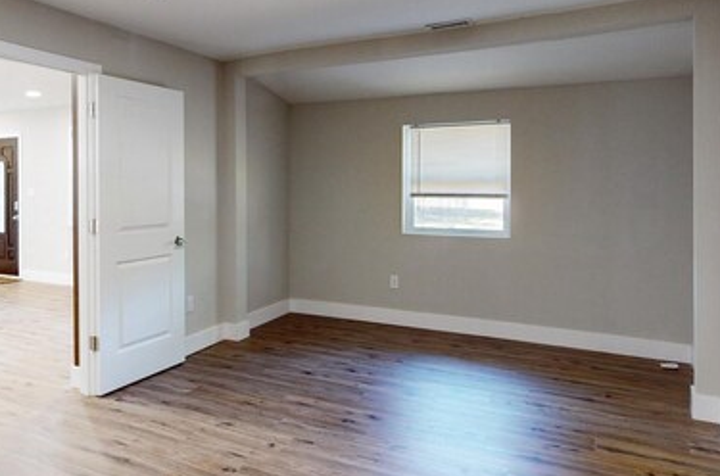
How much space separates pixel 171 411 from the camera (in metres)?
3.42

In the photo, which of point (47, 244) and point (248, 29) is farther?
point (47, 244)

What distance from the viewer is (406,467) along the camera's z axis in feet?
8.65

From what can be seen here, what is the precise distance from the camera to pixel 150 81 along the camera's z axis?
12.8 ft

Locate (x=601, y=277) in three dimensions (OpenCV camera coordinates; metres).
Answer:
(2.00, 0.32, 4.08)

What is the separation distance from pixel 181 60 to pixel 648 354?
4350mm

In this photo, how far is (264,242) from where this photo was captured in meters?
5.26

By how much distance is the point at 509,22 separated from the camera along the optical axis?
315cm

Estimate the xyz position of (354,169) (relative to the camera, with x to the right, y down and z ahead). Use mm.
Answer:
(-32, -708, 5201)

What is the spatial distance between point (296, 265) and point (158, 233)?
1868mm

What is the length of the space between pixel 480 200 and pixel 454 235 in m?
0.41

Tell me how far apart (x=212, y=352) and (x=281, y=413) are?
139 centimetres

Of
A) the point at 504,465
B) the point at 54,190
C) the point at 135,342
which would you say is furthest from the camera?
the point at 54,190

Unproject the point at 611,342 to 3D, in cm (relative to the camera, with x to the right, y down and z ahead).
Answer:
(206, 84, 408)

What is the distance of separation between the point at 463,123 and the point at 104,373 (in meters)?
3.37

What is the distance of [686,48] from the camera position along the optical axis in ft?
10.5

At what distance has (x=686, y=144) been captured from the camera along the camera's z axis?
363 cm

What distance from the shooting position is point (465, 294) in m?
4.75

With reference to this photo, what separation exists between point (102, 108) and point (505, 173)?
3174mm

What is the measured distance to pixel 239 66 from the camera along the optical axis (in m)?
4.42

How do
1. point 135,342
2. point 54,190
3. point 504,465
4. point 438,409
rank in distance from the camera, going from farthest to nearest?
point 54,190, point 135,342, point 438,409, point 504,465

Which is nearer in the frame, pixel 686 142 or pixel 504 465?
pixel 504 465

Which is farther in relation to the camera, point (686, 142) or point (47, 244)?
point (47, 244)
